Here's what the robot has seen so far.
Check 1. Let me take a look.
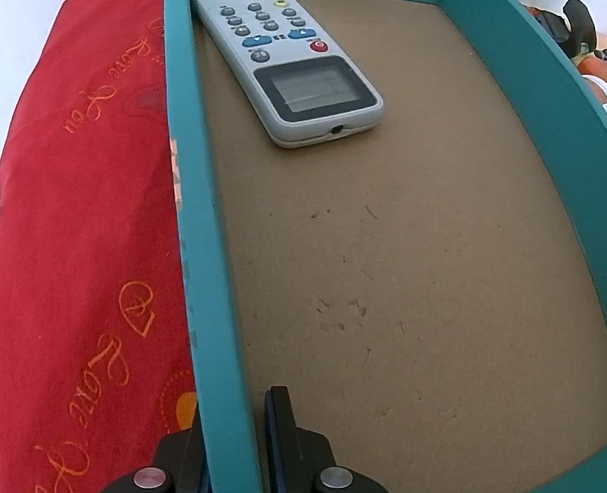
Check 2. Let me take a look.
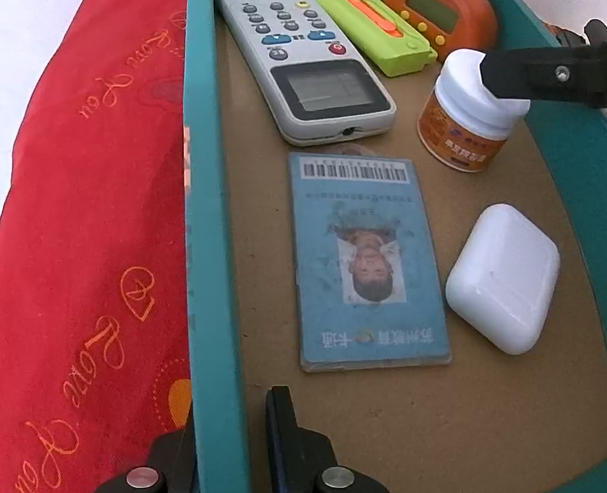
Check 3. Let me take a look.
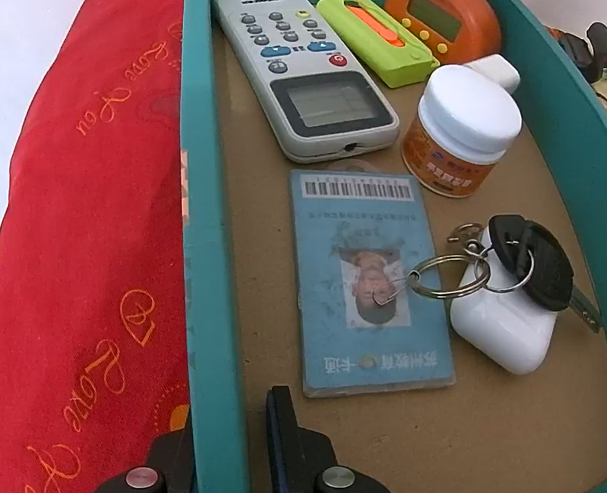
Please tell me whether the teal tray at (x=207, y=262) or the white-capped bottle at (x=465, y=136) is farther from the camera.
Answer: the white-capped bottle
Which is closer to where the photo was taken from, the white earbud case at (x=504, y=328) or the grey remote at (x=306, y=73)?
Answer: the white earbud case
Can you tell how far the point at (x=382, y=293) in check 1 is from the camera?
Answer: 14.5 cm
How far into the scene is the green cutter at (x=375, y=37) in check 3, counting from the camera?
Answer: 19.3 cm
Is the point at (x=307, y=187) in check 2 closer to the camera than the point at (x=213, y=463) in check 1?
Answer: no
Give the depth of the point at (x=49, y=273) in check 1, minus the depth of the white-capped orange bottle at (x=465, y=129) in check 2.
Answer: -2.3 cm
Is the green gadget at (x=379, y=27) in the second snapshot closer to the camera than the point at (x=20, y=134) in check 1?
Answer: no
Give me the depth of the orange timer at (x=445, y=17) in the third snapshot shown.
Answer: 18.8 cm
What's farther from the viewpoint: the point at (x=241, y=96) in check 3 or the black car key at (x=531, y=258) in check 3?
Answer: the point at (x=241, y=96) in check 3
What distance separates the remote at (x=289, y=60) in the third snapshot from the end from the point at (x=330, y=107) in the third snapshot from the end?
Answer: 3.3 cm
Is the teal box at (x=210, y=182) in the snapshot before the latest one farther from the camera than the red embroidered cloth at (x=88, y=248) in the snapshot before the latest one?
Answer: no
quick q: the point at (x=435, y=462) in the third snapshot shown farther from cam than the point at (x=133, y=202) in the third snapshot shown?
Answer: no
